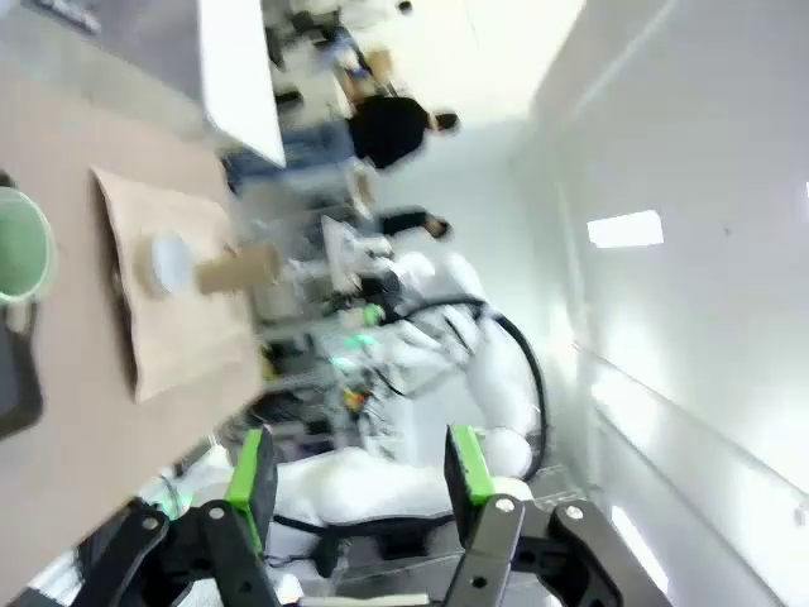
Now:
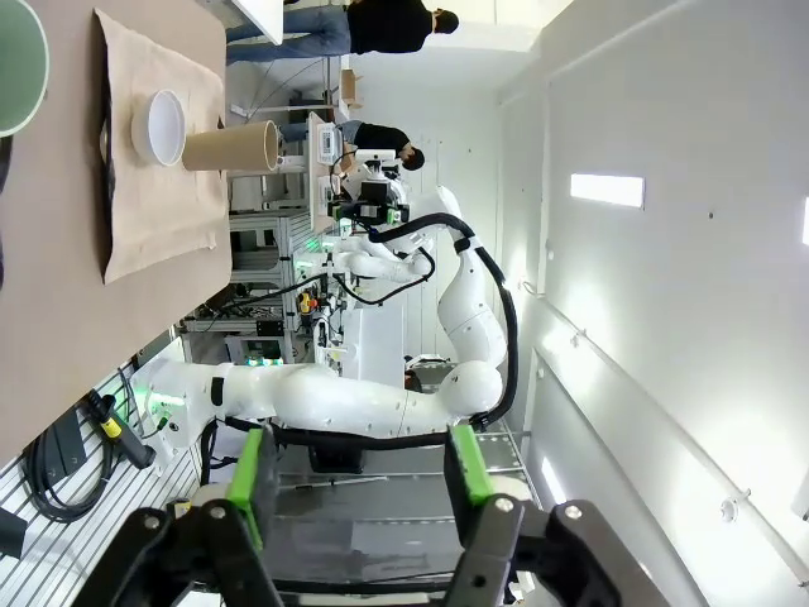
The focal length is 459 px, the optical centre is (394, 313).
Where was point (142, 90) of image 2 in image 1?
[144, 231]
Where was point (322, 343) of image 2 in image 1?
[371, 433]
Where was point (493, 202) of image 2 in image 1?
[524, 268]
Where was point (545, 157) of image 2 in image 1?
[563, 212]
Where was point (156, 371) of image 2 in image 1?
[201, 478]
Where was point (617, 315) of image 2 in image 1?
[661, 353]
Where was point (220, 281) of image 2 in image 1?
[252, 388]
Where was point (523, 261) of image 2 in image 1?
[565, 319]
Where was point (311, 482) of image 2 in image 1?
[383, 570]
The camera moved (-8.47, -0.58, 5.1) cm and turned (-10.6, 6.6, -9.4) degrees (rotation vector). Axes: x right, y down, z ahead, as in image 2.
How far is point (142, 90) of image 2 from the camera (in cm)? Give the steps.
Same point in image 1: (144, 231)
Lens distortion: too large to triangulate
Estimated depth ≈ 54.4 cm
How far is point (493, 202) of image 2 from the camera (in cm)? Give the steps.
Same point in image 1: (524, 268)
Lens distortion: small
Without the rotation = (524, 268) rotated by (10.6, -6.6, 9.4) degrees = (484, 200)
Disparity in x = 484 - 493 = -9 px, too small to triangulate
Estimated depth ≈ 532.8 cm
